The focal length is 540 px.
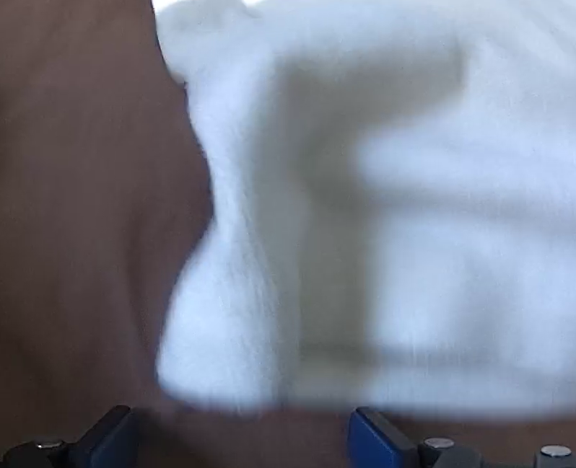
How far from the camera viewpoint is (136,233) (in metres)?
0.183

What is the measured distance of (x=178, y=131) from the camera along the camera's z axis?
0.709 ft

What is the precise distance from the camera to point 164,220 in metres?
0.189

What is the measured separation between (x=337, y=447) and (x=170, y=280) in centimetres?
7.4

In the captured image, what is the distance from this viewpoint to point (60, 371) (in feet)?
0.502

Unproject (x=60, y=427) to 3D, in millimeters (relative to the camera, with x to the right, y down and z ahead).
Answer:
(-67, 56, 145)

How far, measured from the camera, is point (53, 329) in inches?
6.25

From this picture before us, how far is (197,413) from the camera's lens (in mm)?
151

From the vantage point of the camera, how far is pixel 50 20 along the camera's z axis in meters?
0.249

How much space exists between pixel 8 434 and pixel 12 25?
206 mm

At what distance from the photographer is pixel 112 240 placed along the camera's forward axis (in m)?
0.180

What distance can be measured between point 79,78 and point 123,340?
12.9cm

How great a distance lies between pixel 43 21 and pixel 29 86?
5.4 cm

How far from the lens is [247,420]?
0.152m

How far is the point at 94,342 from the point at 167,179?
0.227 ft

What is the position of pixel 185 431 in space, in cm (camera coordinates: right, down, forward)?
(-2.9, 5.6, 14.8)

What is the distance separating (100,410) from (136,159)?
0.321 ft

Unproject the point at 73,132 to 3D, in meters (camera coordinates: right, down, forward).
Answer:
(-0.084, -0.043, 0.206)
